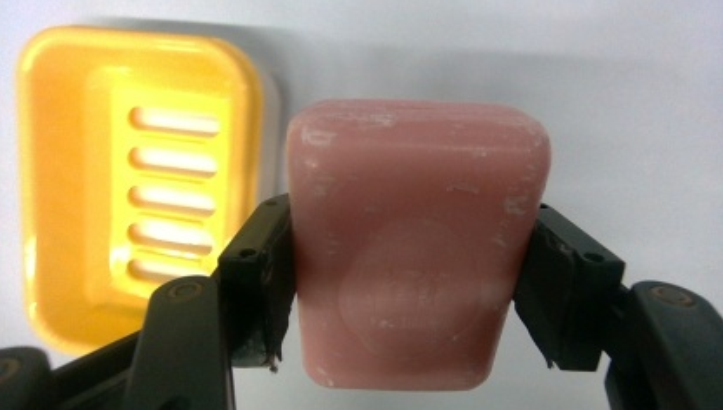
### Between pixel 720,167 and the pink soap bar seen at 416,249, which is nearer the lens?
the pink soap bar seen at 416,249

